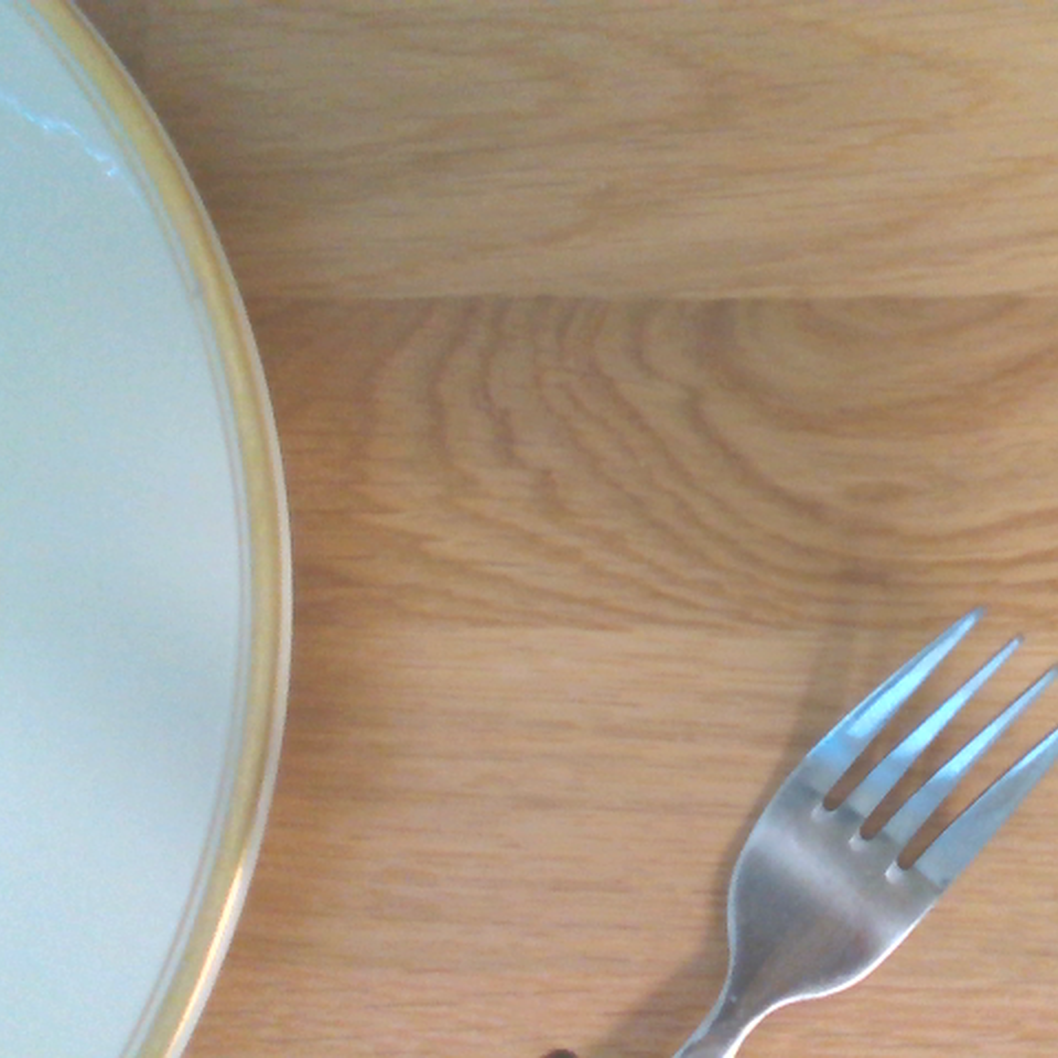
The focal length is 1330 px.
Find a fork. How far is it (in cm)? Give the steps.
Pixel: (823, 902)
Edge pixels: (782, 786), (926, 909)
Span in pixels = √((926 − 782)² + (909 − 786)²) = 189 px
Actual span ≈ 2.6 cm
Depth = focal length × actual span / span in pixels = 1330 × 2.6 / 189 = 18.3 cm
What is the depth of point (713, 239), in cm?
20.2
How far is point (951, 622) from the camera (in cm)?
19.8
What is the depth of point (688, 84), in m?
0.203
